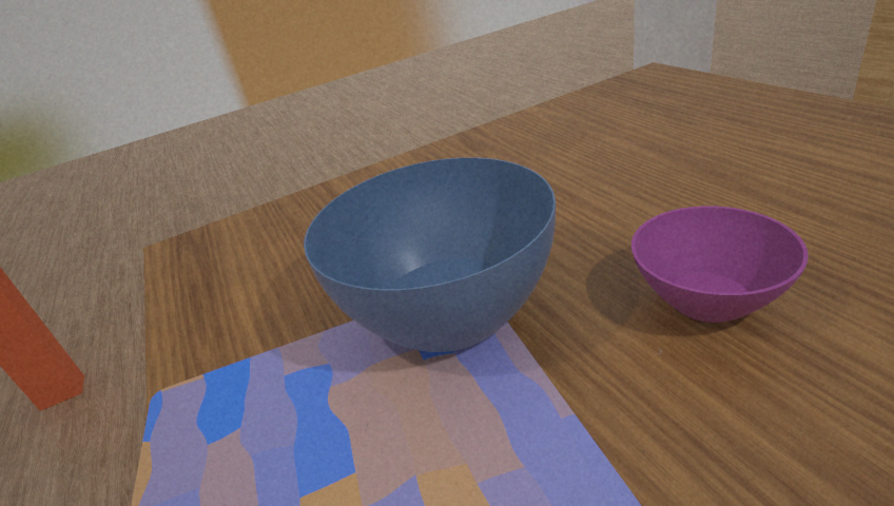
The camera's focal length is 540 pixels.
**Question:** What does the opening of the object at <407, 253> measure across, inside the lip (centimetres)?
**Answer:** 17.0 centimetres

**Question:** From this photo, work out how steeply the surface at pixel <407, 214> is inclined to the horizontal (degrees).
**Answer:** 69°

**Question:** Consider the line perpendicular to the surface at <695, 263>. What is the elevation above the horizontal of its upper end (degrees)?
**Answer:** 39°

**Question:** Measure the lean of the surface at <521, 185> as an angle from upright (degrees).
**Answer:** 8°

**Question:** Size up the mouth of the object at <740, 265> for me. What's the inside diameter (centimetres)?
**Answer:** 9.9 centimetres

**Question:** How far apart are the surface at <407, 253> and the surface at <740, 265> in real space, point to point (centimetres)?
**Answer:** 25.2 centimetres

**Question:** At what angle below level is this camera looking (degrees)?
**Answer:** 33°

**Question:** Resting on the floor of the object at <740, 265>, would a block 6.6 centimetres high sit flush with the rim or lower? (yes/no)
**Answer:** no

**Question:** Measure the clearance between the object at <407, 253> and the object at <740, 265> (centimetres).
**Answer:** 5.4 centimetres

